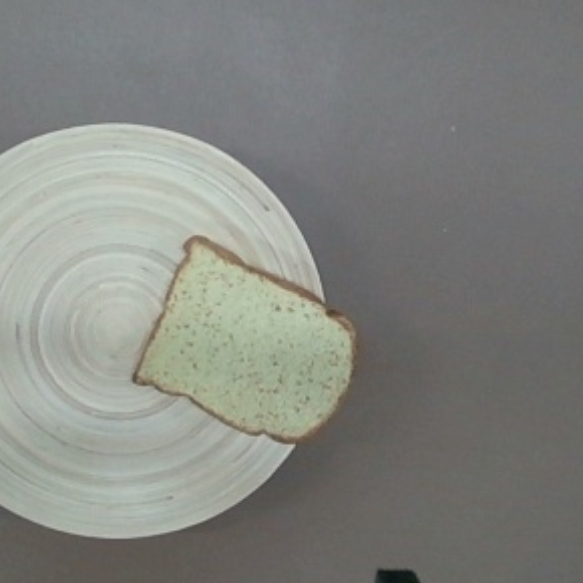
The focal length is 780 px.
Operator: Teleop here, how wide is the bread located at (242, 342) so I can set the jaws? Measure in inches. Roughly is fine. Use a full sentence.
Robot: Measured across, the bread located at (242, 342) comes to 5 inches.
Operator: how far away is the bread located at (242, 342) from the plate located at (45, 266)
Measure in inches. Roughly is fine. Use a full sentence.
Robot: The estimated distance from the bread located at (242, 342) to the plate located at (45, 266) is 6 inches.
